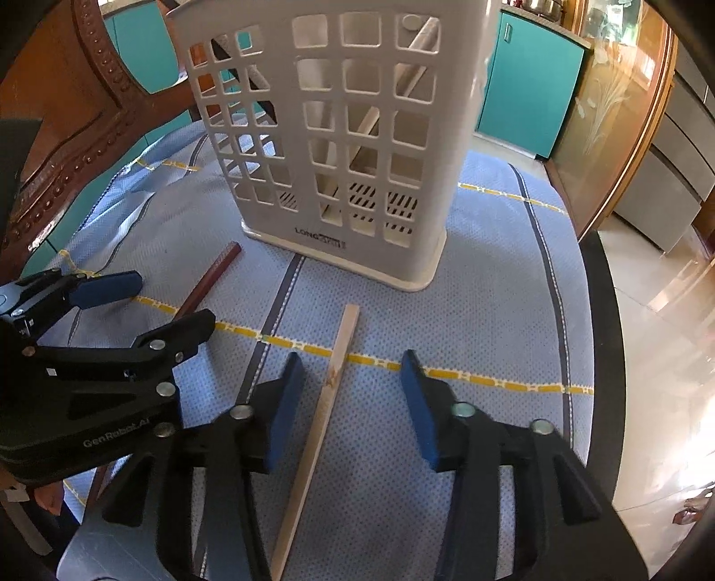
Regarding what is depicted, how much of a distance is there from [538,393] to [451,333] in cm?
6.0

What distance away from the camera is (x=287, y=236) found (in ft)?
0.53

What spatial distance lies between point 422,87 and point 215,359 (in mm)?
148

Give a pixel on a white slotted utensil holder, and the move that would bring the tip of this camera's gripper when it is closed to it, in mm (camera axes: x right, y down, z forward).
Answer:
(335,134), offset (-8, -95, -37)

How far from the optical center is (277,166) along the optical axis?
119 mm

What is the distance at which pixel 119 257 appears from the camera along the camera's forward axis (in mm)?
157

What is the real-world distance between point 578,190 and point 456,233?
1066 mm

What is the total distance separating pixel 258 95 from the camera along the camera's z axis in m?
0.09

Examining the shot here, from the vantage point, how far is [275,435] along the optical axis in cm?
7.2

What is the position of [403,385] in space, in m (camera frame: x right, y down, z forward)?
(0.021, 0.041, 0.112)

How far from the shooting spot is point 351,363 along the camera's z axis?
0.13 meters

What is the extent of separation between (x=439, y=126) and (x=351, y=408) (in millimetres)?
116

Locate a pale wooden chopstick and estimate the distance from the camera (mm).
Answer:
[333,380], 121 mm

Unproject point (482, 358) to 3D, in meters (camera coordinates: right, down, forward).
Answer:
(0.065, 0.035, 0.125)

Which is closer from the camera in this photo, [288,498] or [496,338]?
[288,498]

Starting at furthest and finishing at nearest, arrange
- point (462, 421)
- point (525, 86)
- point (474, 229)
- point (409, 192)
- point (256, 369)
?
point (525, 86) → point (474, 229) → point (256, 369) → point (409, 192) → point (462, 421)

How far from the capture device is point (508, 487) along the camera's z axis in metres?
0.09

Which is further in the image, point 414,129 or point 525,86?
point 525,86

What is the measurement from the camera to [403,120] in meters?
0.08
